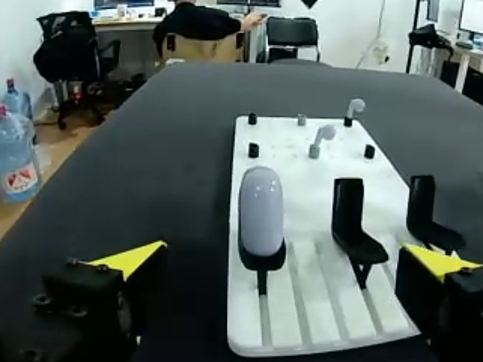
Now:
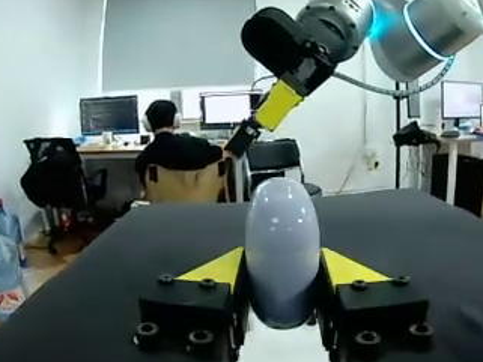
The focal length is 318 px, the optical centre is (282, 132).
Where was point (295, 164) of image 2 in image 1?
[313, 43]
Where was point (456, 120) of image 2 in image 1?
[471, 34]
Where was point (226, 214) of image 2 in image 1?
[267, 71]
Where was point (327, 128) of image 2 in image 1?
[344, 16]
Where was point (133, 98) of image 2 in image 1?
out of view
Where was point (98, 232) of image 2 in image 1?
[108, 104]
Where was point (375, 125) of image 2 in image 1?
[391, 21]
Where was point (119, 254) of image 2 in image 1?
[169, 100]
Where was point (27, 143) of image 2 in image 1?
[41, 20]
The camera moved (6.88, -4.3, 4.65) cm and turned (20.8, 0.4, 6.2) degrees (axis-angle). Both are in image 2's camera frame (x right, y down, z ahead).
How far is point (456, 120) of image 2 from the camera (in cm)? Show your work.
Same point in image 1: (471, 34)
Lens distortion: too large to triangulate
Depth ≈ 259.7 cm
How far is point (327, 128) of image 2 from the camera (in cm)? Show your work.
Same point in image 1: (344, 16)
Lens distortion: too large to triangulate
Depth ≈ 300.9 cm
